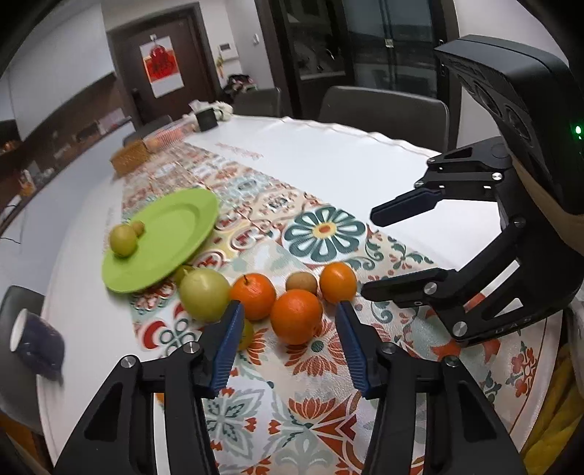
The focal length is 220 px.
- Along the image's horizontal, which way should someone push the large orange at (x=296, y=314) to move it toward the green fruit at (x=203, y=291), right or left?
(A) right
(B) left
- B
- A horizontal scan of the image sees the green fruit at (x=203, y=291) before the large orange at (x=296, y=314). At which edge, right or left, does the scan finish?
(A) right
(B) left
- A
